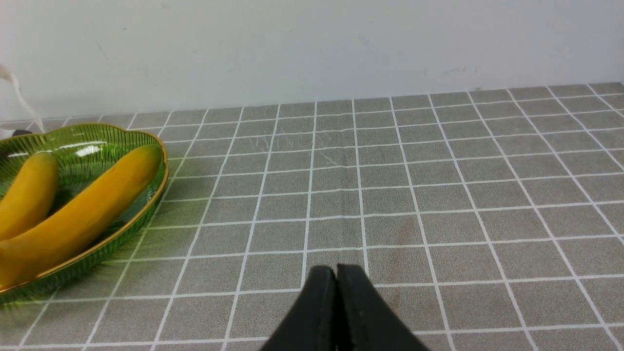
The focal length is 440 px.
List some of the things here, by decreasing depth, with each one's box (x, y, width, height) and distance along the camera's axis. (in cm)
1. green bowl: [0, 123, 169, 181], 47.3 cm
2. yellow squash: [0, 153, 59, 88], 39.4 cm
3. yellow squash: [0, 145, 162, 144], 36.0 cm

